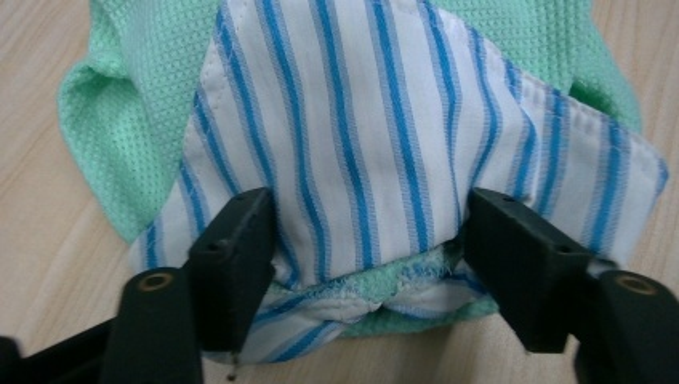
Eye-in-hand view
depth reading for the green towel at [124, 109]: 11.9cm
